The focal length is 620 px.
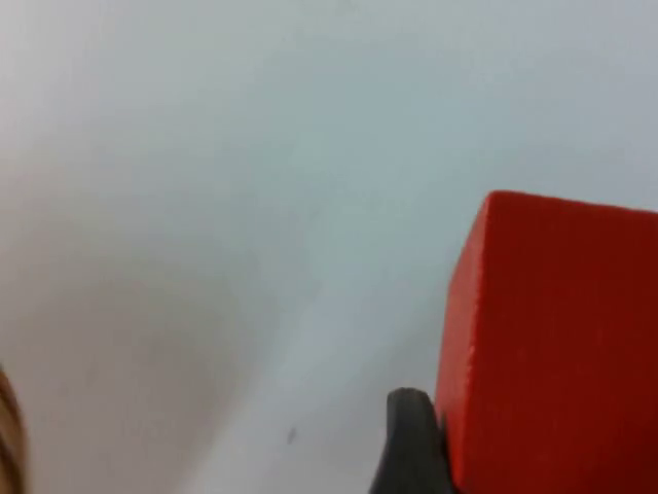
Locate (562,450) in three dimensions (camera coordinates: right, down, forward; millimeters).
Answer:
(36, 28, 97)

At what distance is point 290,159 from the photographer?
0.297 meters

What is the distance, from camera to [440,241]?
0.273 meters

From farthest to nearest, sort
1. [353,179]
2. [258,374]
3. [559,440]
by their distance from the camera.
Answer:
[353,179] > [258,374] > [559,440]

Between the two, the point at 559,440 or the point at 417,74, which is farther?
the point at 417,74

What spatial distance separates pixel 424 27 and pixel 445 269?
0.137 metres

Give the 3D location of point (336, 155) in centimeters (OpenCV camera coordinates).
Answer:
(0.4, -5.2, 29.6)

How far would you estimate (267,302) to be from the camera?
26.7 centimetres

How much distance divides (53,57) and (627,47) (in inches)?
11.53

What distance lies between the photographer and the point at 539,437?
9.7 centimetres

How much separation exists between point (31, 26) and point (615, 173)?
0.312 meters

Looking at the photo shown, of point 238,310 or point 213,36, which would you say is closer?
point 238,310

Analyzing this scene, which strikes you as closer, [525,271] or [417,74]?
[525,271]

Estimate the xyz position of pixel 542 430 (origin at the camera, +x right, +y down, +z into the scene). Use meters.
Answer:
(0.033, 0.026, 0.098)

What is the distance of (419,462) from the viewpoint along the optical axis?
87 millimetres

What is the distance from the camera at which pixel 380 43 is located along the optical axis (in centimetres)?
32.2

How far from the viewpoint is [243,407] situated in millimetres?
249

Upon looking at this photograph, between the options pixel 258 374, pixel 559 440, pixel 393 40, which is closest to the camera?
pixel 559 440

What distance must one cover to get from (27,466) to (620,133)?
0.289 metres

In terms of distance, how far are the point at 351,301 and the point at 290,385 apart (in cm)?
4.3

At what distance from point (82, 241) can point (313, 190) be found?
10.7 centimetres

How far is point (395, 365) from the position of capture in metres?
0.251

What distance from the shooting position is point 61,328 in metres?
0.269
